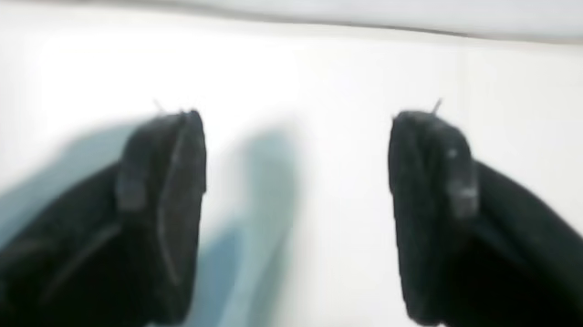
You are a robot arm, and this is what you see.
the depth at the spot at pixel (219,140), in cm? 13.9
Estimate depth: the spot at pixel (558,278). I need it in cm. 6.1
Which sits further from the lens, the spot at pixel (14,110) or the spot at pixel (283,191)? spot at pixel (283,191)
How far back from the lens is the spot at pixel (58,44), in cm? 12.3
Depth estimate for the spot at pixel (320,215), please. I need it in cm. 15.4
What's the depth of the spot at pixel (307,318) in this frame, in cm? 15.3
